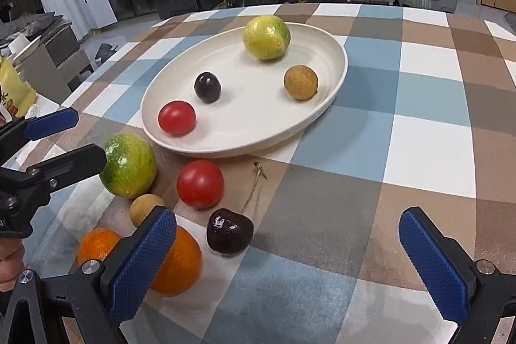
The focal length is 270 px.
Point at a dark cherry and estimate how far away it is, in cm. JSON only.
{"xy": [229, 232], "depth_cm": 13.6}
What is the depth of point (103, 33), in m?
2.474
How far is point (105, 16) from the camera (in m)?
2.317
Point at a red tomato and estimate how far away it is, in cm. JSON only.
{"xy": [199, 182], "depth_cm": 15.7}
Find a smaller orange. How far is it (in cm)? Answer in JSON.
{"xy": [180, 270], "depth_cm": 11.9}
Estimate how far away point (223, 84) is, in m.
0.268
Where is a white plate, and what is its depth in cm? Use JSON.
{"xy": [253, 114], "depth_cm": 22.6}
